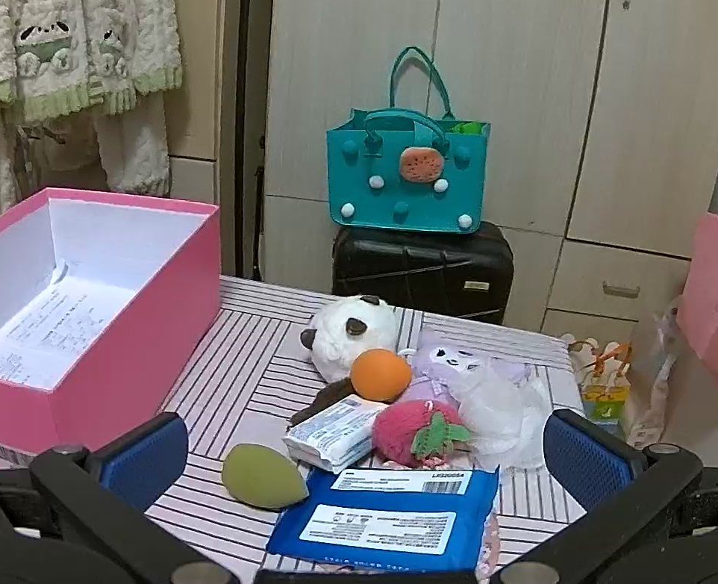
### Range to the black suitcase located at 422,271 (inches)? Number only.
41.8

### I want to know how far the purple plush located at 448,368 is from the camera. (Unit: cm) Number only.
44.6

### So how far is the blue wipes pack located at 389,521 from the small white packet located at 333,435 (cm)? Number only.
8.6

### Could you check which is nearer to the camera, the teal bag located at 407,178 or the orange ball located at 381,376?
orange ball

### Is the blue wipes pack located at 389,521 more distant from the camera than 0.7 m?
No.

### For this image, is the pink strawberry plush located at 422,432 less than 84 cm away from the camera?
Yes.

